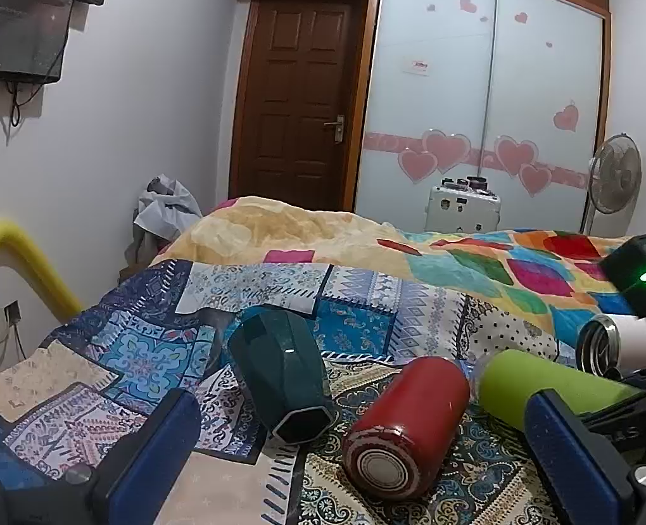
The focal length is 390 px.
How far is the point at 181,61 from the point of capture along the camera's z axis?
190.5cm

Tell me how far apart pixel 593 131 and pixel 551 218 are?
2.128ft

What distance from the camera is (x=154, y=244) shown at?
170.1 cm

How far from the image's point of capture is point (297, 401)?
0.25m

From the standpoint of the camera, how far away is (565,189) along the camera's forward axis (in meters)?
2.02

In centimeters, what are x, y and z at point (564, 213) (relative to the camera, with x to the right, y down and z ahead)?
(147.9, -32.0, 206.1)

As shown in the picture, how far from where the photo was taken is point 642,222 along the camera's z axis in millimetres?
1519

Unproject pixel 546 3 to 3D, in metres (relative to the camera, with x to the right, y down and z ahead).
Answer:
(1.311, -1.634, 1.709)

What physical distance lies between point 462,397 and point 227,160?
2.84 metres

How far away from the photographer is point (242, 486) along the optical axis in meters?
0.21

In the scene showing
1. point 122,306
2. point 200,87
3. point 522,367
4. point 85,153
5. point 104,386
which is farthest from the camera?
point 200,87

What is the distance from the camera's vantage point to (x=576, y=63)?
1793mm

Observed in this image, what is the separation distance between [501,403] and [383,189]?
2.00 m

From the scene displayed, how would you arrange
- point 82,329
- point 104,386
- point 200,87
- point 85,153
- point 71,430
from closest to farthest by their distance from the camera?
point 71,430
point 104,386
point 82,329
point 85,153
point 200,87

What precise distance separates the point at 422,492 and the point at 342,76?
9.151 feet

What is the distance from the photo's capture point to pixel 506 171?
2056mm

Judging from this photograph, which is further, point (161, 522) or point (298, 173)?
point (298, 173)

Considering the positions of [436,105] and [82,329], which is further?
[436,105]

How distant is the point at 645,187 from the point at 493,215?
907mm

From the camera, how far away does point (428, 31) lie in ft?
6.24

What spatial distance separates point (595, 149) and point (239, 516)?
2.61 metres

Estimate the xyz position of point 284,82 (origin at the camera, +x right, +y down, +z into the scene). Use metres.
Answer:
(-0.303, -1.317, 2.630)
